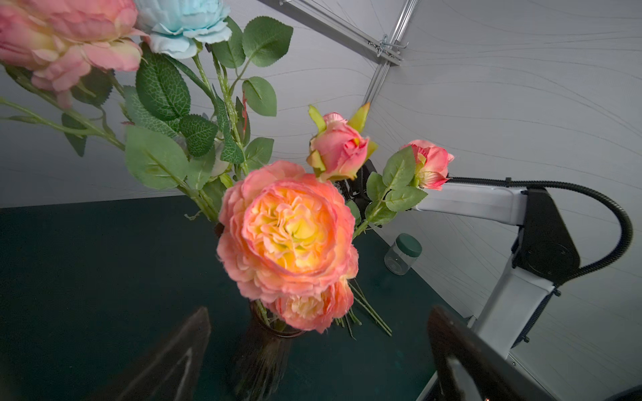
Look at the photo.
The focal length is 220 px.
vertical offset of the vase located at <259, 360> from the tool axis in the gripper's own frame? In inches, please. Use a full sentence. The end-effector-frame vertical offset from the gripper line to the vase located at <259, 360> comes out to 10.1 in down.
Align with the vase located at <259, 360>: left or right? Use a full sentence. For alignment with the vase located at <259, 360>, the direction of travel is left.
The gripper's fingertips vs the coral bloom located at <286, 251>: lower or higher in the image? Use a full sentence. The gripper's fingertips are lower in the image.
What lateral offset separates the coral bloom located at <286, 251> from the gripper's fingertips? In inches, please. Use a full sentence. To be in line with the coral bloom located at <286, 251>, the fingertips should slide 0.7 in to the left.
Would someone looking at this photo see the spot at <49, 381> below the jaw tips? Yes.
